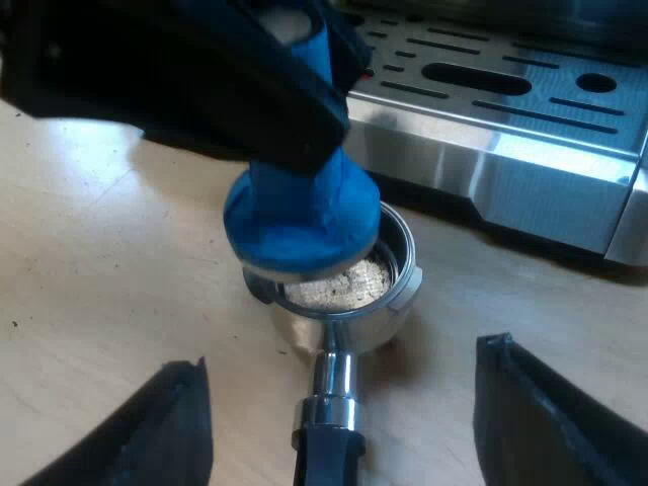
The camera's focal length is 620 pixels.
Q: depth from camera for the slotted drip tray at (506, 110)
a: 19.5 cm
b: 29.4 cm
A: b
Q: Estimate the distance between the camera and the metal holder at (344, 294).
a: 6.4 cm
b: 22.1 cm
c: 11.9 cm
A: b
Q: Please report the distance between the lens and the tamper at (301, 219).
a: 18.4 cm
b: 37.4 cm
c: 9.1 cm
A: a
